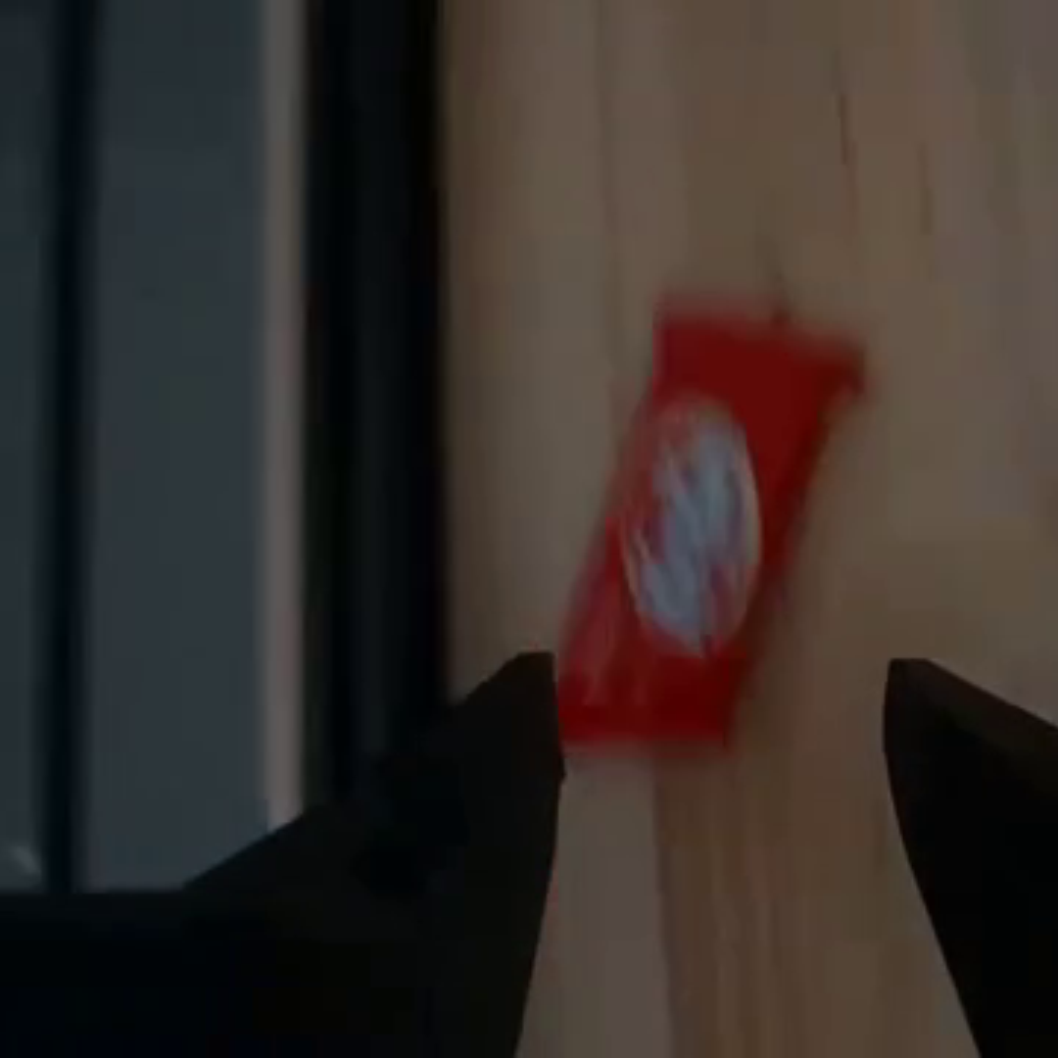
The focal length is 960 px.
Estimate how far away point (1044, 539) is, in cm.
14.0
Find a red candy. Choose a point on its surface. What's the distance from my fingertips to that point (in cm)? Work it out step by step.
Where the fingertips would meet: at (747, 704), depth ≈ 11.0 cm
Red candy: at (727, 430), depth ≈ 14.6 cm
Ahead = object depth - fingertip depth = 14.6 - 11.0 = 3.6 cm
Right of the fingertips ≈ 0.0 cm
Down from the fingertips ≈ -3.5 cm
Distance = √(ahead² + right² + down²) = √(3.6² + 0.0² + (-3.5)²) = 5.0 cm
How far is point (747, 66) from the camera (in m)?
0.160
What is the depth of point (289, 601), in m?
0.159
